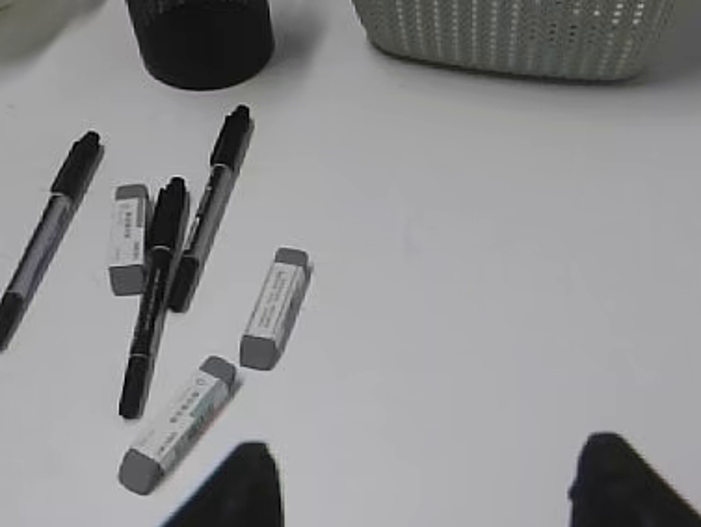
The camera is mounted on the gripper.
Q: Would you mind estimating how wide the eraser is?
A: 1.9 centimeters
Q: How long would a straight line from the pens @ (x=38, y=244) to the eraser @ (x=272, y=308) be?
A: 11.9 centimeters
